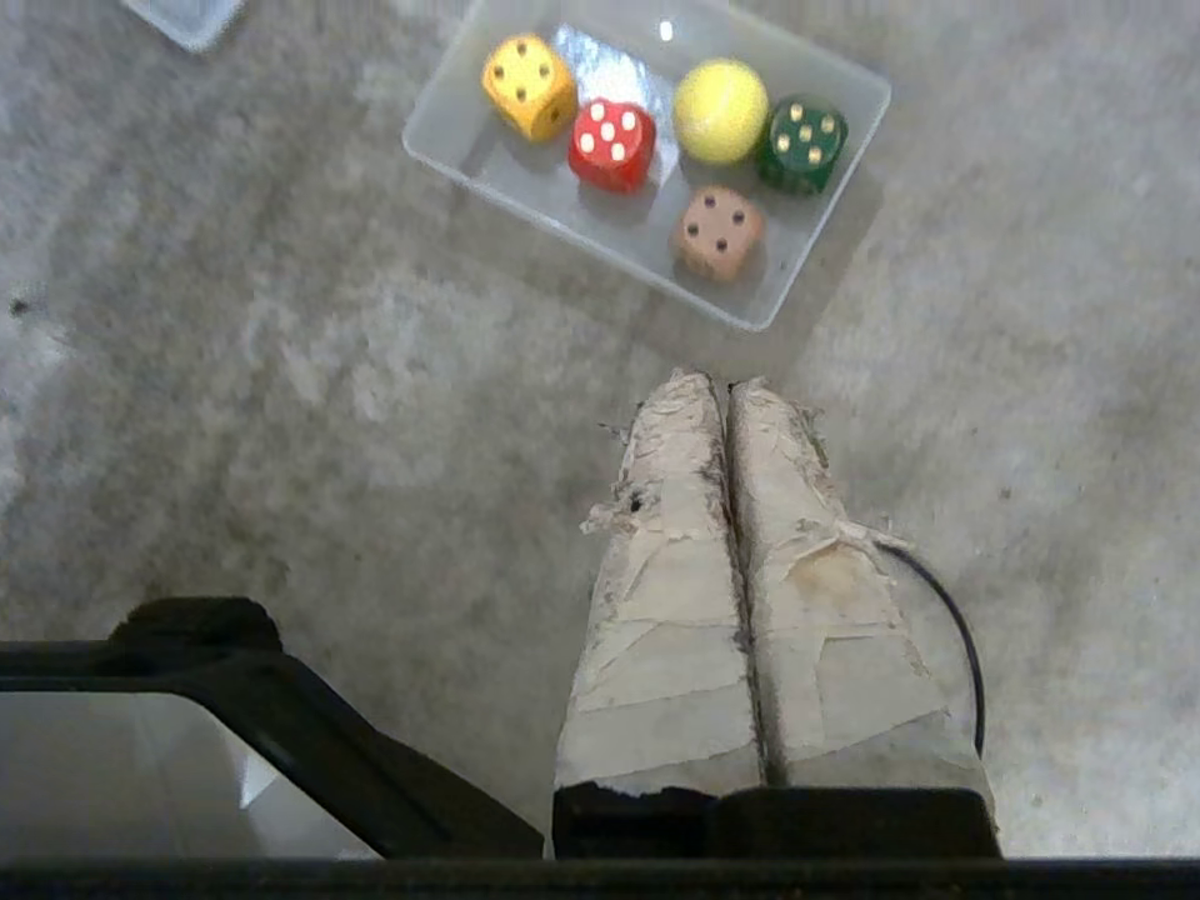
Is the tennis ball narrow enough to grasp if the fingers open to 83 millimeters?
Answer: yep
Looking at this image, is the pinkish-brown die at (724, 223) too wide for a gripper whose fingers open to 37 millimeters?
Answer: yep
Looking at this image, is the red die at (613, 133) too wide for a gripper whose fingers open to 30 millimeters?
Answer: yep
